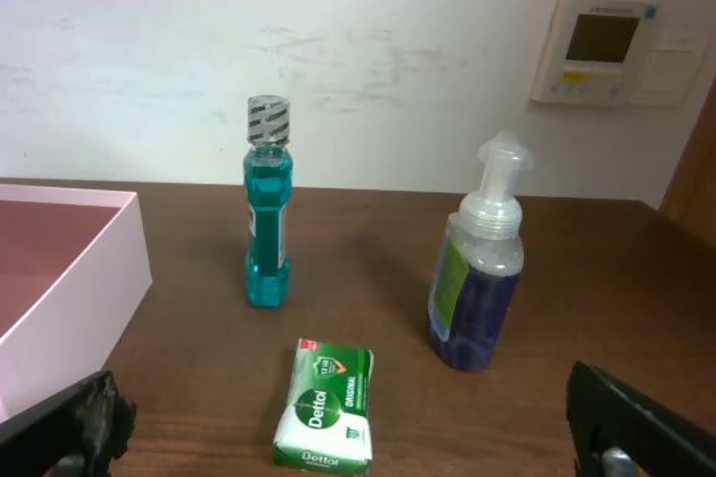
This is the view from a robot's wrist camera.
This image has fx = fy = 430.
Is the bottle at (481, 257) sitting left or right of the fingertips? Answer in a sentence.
Compared with the jaws, the bottle at (481, 257) is off to the right.
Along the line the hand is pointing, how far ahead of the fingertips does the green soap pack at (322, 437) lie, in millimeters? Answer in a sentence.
The green soap pack at (322, 437) lies ahead of the gripper tips, along the gripper axis, by 102 millimeters.
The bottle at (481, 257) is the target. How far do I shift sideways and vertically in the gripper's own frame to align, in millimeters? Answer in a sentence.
To center the bottle at (481, 257) on the tool axis, the gripper moves 106 millimeters right and 64 millimeters down.
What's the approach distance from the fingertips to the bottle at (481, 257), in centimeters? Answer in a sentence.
The fingertips would draw level with the bottle at (481, 257) after a forward move of 19.2 centimeters.
